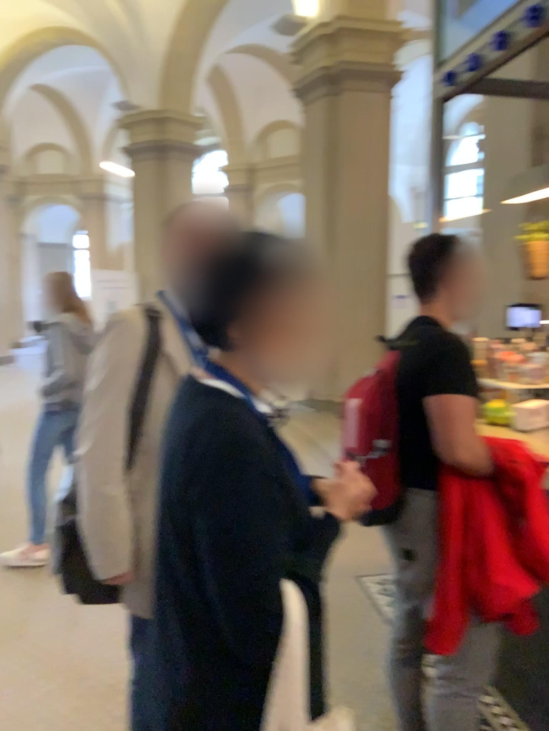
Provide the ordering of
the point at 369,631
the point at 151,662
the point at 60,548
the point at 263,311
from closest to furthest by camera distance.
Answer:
the point at 263,311 → the point at 151,662 → the point at 60,548 → the point at 369,631

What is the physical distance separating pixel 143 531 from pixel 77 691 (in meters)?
1.26

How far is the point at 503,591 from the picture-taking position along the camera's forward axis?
61.7 inches

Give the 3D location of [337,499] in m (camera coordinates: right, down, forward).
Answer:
(0.11, 0.24, 1.07)

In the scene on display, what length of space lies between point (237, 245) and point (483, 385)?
6.65 feet

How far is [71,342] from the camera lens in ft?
11.5

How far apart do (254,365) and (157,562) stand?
38cm

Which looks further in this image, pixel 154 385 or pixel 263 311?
pixel 154 385

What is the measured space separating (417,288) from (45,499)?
2552 mm

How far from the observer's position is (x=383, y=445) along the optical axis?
1682 millimetres

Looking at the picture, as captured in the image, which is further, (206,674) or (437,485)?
(437,485)

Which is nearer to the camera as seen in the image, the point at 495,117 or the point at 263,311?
the point at 263,311

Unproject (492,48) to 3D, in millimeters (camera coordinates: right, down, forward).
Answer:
(820, -1195, 2332)

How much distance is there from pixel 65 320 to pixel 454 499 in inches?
104

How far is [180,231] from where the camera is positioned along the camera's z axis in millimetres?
1562

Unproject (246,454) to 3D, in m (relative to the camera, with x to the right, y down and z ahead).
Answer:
(-0.04, 0.13, 0.86)

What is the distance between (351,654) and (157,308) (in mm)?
1800

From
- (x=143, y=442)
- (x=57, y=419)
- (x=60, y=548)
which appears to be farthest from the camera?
(x=57, y=419)

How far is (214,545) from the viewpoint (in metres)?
0.84

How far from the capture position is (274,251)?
0.91 meters

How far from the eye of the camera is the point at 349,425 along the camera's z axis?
1860 millimetres

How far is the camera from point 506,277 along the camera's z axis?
3.76 metres

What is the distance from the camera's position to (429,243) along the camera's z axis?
184cm
